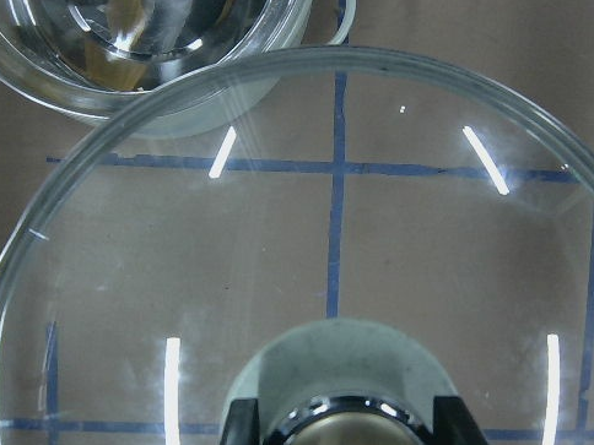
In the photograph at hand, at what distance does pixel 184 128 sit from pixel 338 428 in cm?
33.7

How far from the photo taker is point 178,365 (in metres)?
0.489

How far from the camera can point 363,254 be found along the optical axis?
50.2 centimetres

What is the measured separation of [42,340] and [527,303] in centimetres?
42.6

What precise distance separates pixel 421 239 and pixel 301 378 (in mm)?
363

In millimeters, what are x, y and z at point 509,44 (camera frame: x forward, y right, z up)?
(490, 184, 153)

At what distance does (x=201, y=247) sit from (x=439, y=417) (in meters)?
0.363

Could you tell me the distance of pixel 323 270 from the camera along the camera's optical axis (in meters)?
0.502

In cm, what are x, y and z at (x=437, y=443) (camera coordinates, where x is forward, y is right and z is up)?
(14.9, 3.7, -5.8)

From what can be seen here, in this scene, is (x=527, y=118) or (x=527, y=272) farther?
(x=527, y=272)

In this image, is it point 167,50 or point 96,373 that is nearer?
point 167,50

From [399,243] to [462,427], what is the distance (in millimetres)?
372

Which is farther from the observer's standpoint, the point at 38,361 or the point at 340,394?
the point at 38,361

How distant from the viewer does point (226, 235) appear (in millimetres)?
490

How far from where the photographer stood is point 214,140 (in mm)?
485

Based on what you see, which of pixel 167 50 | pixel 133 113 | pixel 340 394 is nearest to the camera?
pixel 340 394

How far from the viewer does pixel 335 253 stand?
1.646ft

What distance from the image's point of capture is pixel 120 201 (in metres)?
0.480

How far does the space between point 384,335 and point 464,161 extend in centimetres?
36.6

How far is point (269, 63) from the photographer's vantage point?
0.652 feet

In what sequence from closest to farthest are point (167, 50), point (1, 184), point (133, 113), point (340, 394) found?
point (340, 394) < point (133, 113) < point (167, 50) < point (1, 184)

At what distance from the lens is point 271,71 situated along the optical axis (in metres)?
0.200

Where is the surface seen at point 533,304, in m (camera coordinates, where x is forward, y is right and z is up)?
(0.510, 0.212, -0.074)
